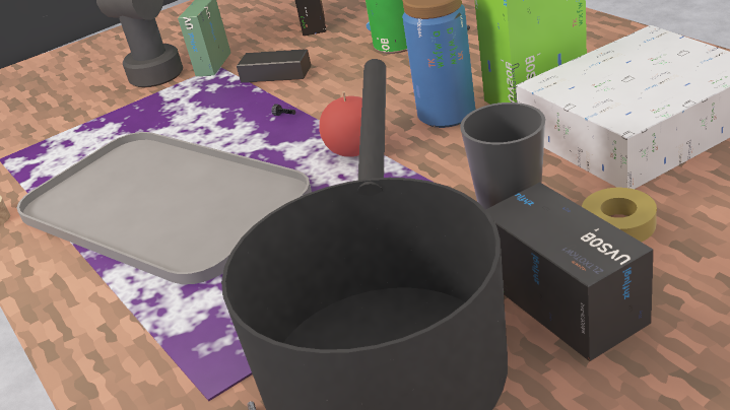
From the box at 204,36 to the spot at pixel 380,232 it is 577 mm.
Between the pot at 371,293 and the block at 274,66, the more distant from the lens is the block.
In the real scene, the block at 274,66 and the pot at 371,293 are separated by 494 mm, point to point.
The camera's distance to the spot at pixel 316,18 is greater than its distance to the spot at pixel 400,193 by 578 mm.
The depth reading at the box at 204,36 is 1176 mm.
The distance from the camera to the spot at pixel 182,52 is 1304 mm.
